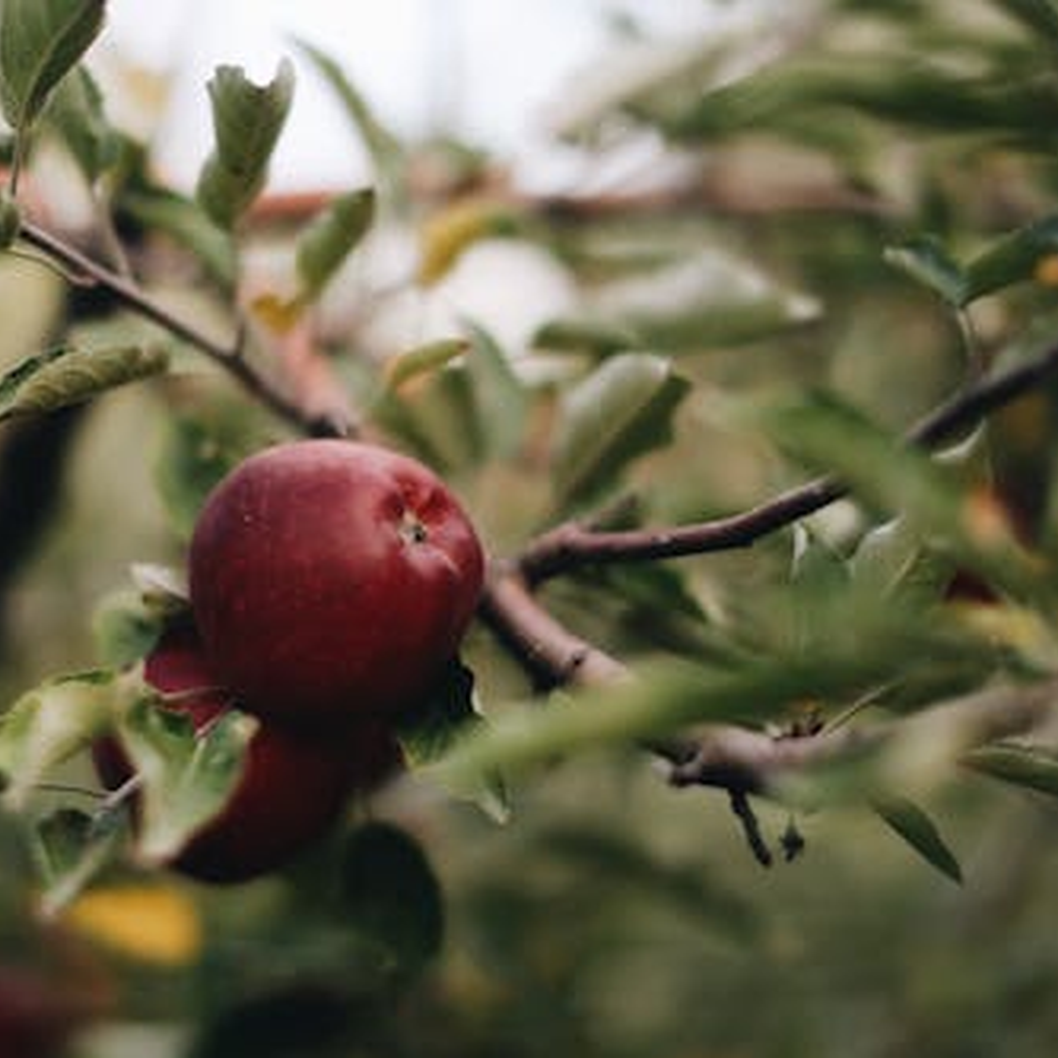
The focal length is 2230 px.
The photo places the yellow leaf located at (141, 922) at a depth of 82.0 cm.
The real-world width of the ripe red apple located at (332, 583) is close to 6.3 cm.
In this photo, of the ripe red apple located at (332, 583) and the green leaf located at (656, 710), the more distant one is the ripe red apple.
